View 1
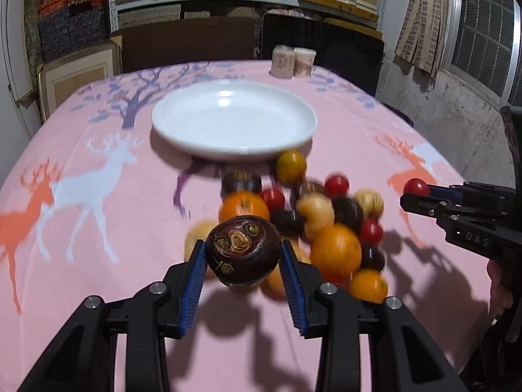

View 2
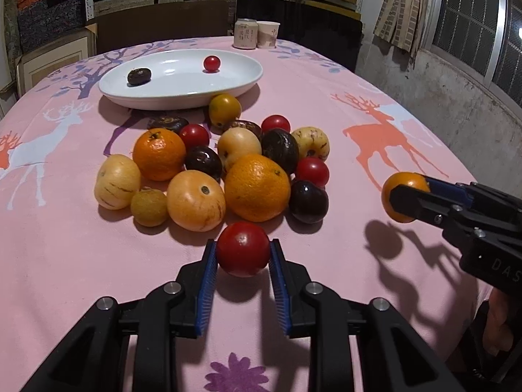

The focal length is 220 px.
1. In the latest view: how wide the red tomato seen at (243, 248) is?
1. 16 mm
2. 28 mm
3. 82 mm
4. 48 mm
2.
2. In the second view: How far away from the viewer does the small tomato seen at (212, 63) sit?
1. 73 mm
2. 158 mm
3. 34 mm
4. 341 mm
4.
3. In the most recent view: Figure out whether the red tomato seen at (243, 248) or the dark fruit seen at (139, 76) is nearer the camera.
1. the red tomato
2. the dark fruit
1.
